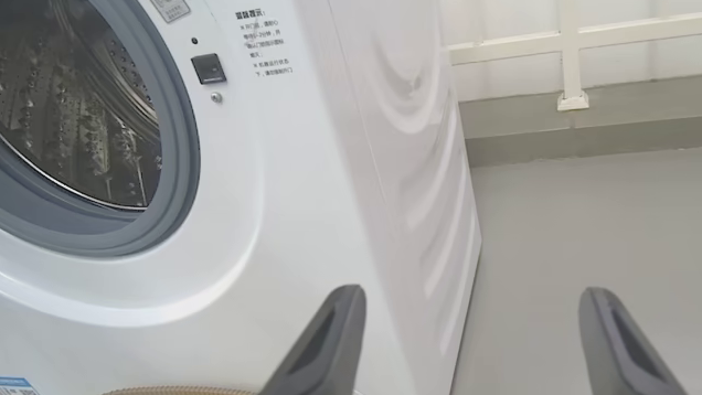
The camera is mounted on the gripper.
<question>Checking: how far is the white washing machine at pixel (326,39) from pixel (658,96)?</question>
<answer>1.067 m</answer>
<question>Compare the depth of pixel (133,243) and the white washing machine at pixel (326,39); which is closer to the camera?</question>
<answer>The white washing machine at pixel (326,39)</answer>
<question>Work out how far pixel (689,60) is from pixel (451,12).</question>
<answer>0.591 m</answer>
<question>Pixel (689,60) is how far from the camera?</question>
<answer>1.236 m</answer>
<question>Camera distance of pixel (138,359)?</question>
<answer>0.662 m</answer>
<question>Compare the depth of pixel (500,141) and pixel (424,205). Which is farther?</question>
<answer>Pixel (500,141)</answer>
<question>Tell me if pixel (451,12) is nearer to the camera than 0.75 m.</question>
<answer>No</answer>
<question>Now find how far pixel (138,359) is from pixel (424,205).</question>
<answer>0.374 m</answer>
